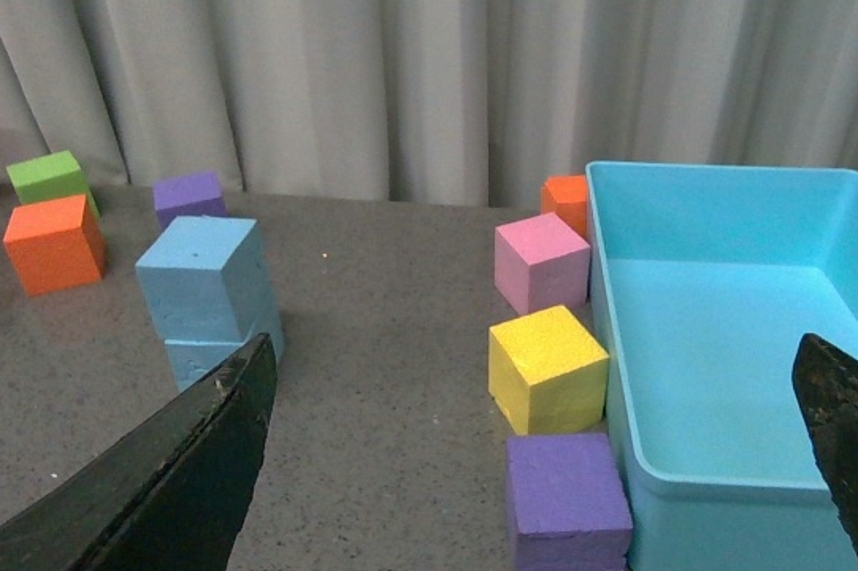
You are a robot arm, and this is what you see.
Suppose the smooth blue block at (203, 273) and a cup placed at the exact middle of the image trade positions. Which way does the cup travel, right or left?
Left.
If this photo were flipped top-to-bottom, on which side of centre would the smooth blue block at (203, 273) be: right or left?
Left.
